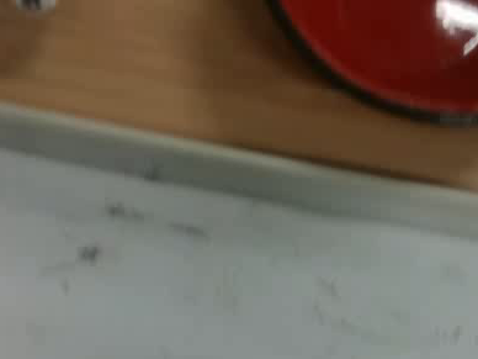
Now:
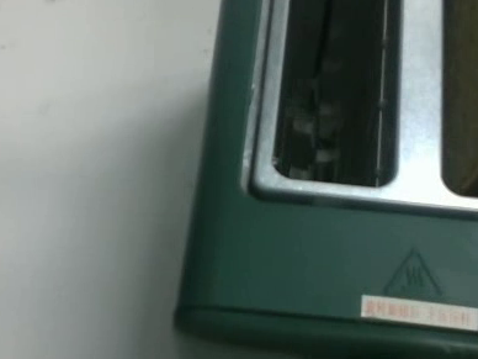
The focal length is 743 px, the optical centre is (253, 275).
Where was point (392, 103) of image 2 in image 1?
out of view
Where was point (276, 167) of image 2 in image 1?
out of view
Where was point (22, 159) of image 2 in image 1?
out of view
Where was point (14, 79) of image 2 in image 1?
out of view
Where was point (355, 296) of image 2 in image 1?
out of view
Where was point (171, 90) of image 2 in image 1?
out of view
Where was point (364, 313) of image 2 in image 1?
out of view
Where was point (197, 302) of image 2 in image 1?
out of view
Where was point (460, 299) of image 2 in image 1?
out of view
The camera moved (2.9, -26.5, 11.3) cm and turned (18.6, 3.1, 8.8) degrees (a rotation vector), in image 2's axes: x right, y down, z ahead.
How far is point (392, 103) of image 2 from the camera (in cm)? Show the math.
In image 1: out of view, so can't triangulate
Depth ~ 22.9 cm
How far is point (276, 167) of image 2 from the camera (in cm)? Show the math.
In image 1: out of view, so can't triangulate
Depth ~ 21.7 cm
